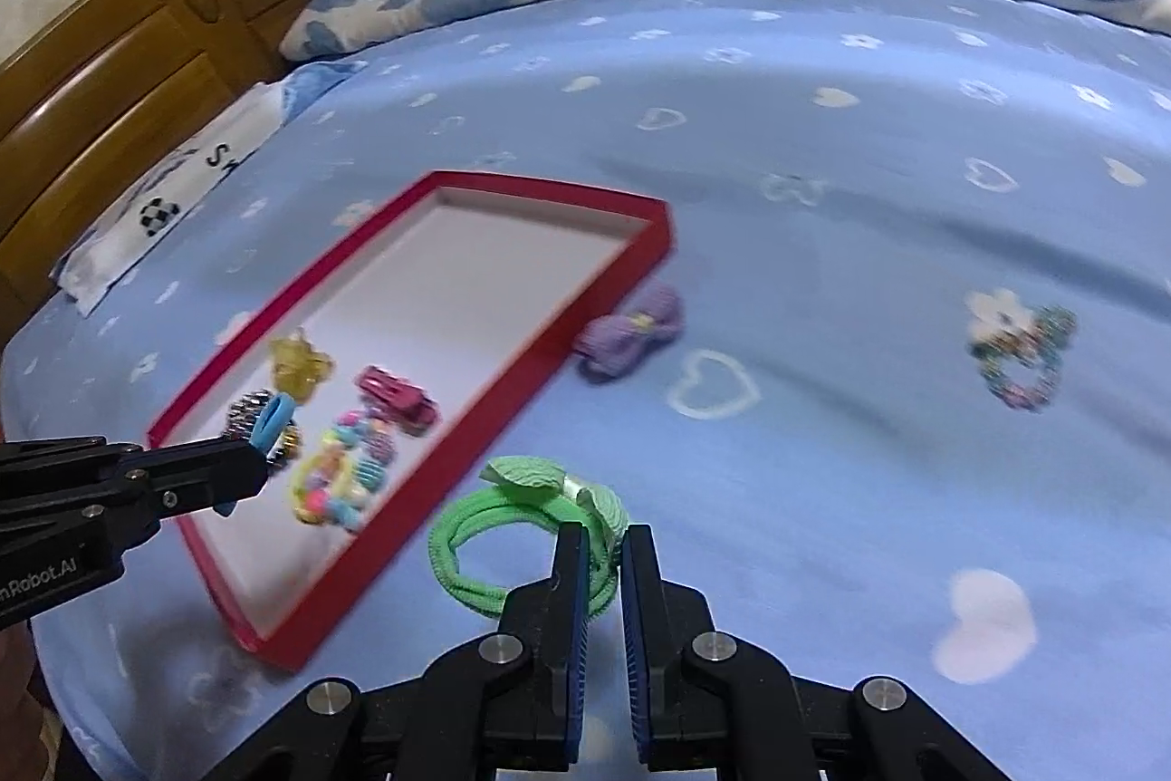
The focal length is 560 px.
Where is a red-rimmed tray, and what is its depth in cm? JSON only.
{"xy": [467, 286], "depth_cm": 32.0}
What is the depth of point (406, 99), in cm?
63.7
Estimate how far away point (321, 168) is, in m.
0.569
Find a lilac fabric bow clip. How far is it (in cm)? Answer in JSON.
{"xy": [613, 343], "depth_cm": 23.4}
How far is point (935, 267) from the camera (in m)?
0.237
